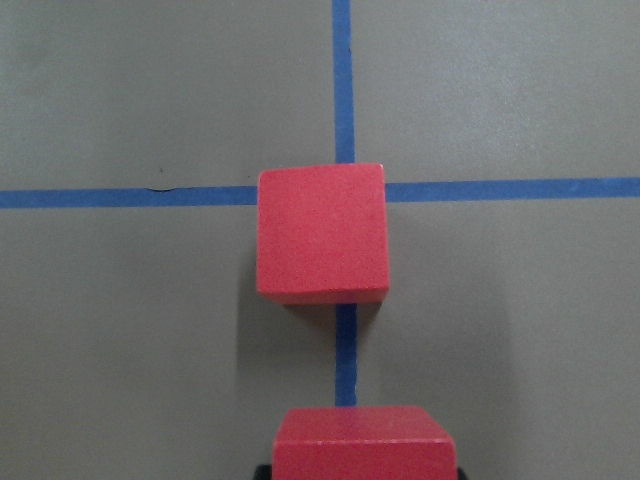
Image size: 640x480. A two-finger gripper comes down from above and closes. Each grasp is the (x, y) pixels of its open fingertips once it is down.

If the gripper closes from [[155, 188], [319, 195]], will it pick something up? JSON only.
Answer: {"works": false, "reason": "finger_hits_object"}

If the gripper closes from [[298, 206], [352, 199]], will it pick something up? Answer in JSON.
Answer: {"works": false, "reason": "too_narrow"}

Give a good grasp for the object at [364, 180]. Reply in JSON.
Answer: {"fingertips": [[246, 245], [408, 240]]}

